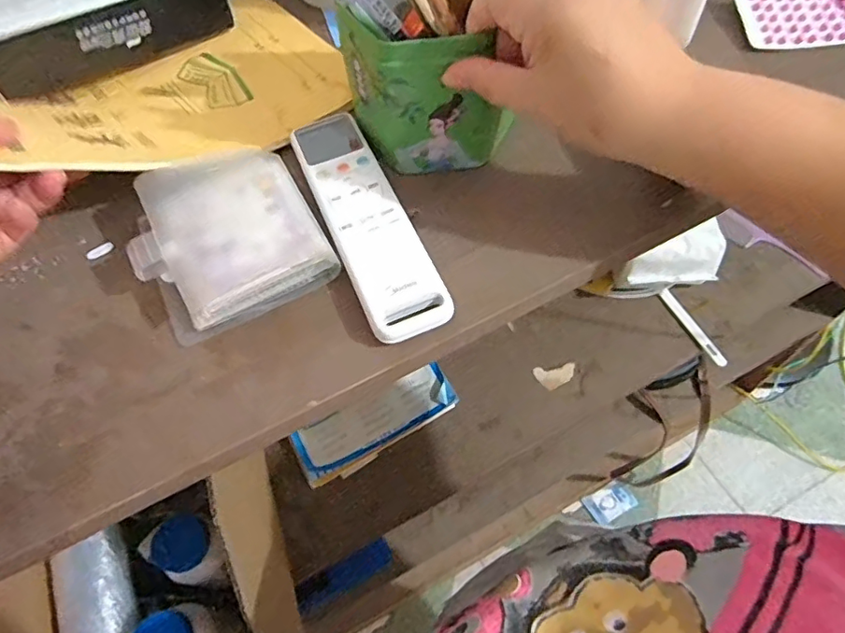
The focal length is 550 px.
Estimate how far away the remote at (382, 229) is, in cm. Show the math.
Edges: (325, 117), (420, 334)
True size ≈ 14.3 cm
Size in the image = √((420 - 325)² + (334 - 117)²) = 237 px
Distance from the camera = focal length · true size / size in the image = 550 · 14.3 / 237 = 33.2 cm
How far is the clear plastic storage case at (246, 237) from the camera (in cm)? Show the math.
Edges: (135, 275), (303, 196)
True size ≈ 10.8 cm
Size in the image = √((303 - 135)² + (275 - 196)²) = 186 px
Distance from the camera = focal length · true size / size in the image = 550 · 10.8 / 186 = 31.9 cm
